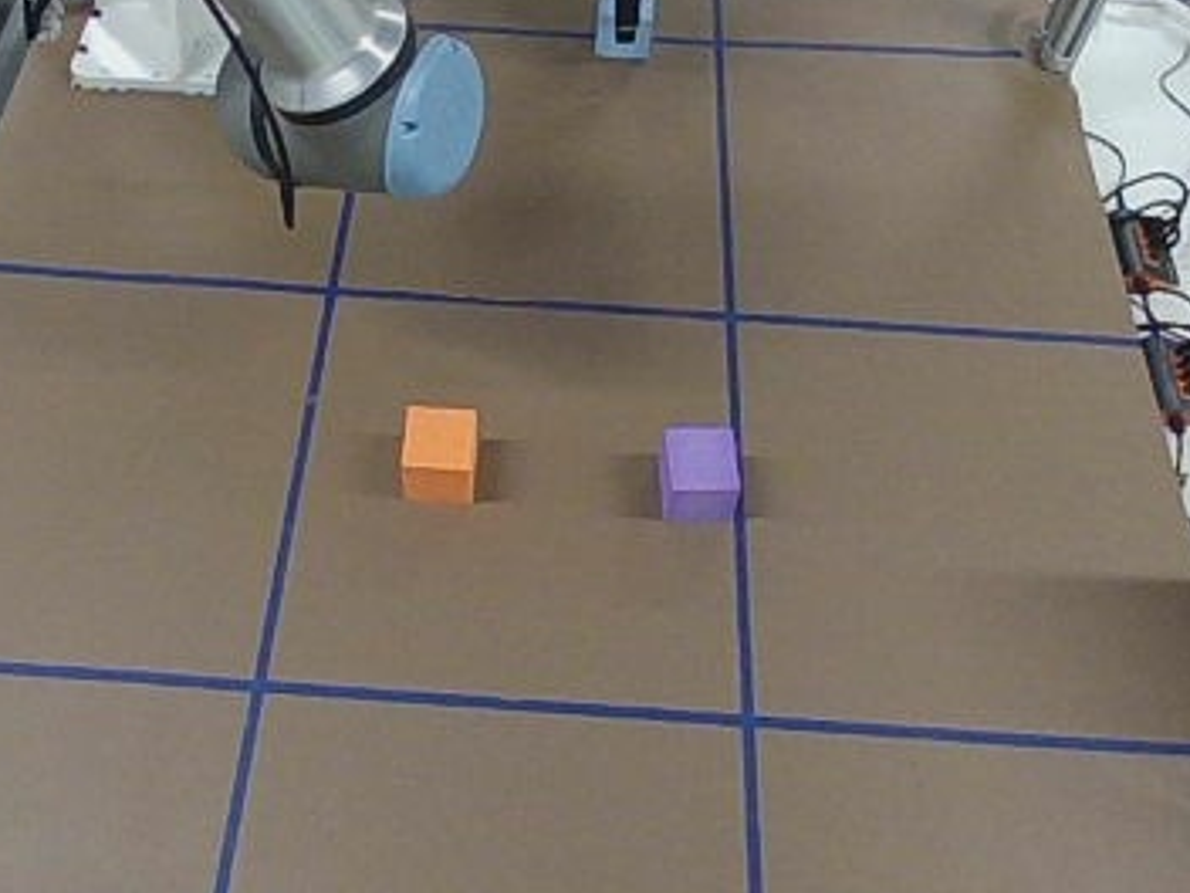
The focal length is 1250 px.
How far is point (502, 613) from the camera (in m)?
1.06
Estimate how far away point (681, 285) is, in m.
1.26
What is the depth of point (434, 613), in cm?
105.6
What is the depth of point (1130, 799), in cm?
96.8
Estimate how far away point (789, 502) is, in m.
1.12
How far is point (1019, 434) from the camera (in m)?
1.16
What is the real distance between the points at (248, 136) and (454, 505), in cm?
37.8
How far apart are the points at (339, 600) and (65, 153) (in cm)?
61.2
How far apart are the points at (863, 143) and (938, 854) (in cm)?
74.1
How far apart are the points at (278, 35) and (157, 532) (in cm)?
48.7
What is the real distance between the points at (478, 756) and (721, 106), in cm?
76.6
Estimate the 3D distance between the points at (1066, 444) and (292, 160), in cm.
74.8
